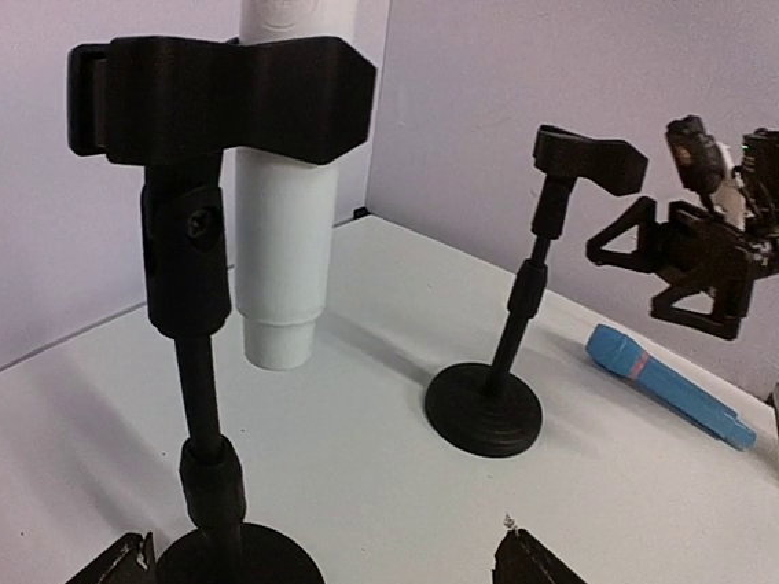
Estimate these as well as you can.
Operator: Within the frame, could more equal-width items be lined up side by side to the left of the clip @ (221, 96) than to its right?
Robot: No
Operator: If a waterline drawn on the image rose steadily from its bottom edge, which of the clip @ (221, 96) or the white microphone @ (286, 206) would it reach last?
Robot: The clip
Operator: In normalised coordinates running from -1 at the right edge to +1 at the left edge, is the clip @ (221, 96)'s horizontal coordinate negative or positive?
Robot: Positive
